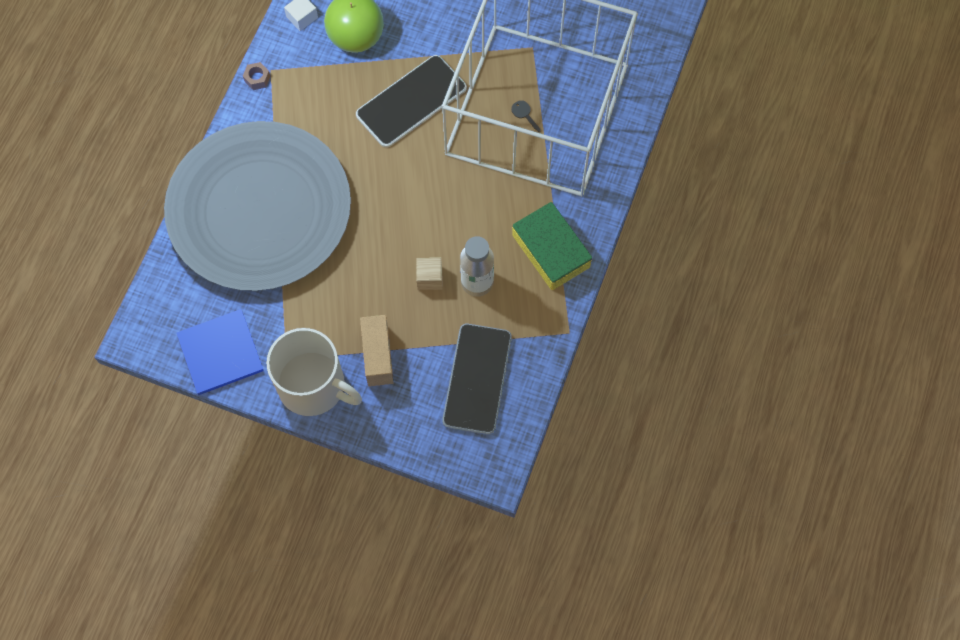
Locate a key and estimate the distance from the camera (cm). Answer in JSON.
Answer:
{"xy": [524, 112], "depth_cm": 191.6}

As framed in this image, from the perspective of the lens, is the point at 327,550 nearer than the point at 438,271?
No

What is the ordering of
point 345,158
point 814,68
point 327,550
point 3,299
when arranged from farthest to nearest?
1. point 814,68
2. point 3,299
3. point 327,550
4. point 345,158

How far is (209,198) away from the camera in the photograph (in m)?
1.870

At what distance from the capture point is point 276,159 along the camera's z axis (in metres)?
1.888

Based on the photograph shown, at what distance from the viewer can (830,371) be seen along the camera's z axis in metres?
2.467

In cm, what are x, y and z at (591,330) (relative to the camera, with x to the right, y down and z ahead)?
(20.2, 1.9, 249.4)

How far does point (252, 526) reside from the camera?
7.782 feet

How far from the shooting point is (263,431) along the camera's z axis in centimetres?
243.0

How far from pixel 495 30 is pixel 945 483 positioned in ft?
3.729

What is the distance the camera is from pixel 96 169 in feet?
8.551

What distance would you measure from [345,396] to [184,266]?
294mm

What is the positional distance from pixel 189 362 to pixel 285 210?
0.805ft

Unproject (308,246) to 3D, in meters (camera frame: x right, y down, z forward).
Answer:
(-0.229, -0.098, 1.839)

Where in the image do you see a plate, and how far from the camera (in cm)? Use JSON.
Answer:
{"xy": [257, 205], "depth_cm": 186.6}

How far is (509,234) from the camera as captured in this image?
6.088 feet

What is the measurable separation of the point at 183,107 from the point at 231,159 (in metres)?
0.822

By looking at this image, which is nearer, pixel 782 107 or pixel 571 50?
pixel 571 50

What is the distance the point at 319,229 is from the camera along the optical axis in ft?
6.063
